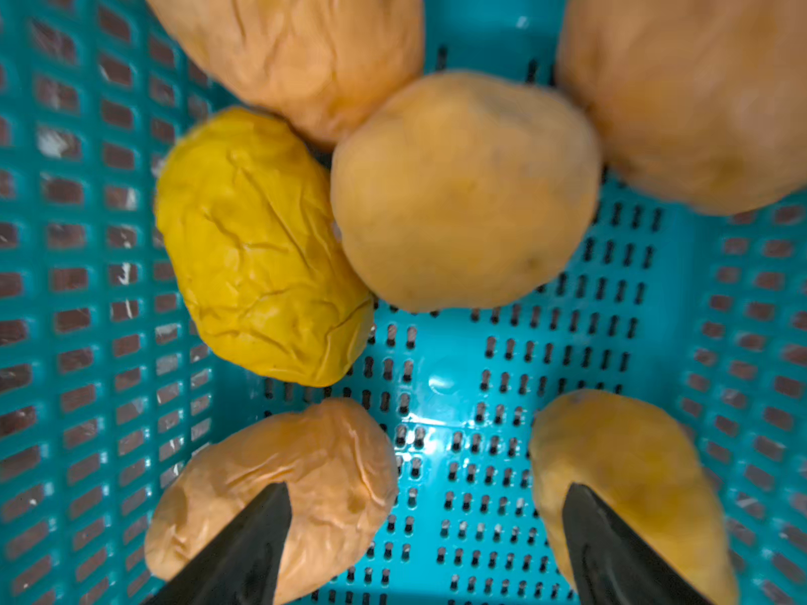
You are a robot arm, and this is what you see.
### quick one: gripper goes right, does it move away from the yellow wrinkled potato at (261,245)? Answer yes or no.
yes

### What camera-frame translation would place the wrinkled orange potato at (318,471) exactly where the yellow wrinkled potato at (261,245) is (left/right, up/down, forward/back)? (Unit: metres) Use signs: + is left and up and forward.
0.009, 0.069, -0.023

